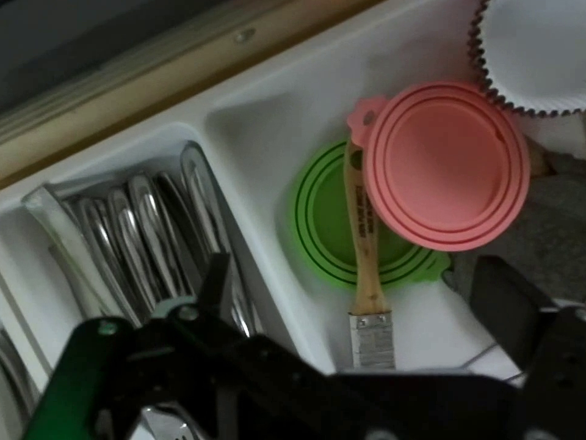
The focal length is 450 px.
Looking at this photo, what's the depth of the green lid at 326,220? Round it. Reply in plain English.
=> It's roughly 26cm from the lens.
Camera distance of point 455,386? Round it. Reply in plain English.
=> That's 9cm.
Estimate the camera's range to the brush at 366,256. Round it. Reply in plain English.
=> The brush at 366,256 sits about 25cm away.
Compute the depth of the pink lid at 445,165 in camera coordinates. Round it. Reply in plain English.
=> It's about 24cm away.
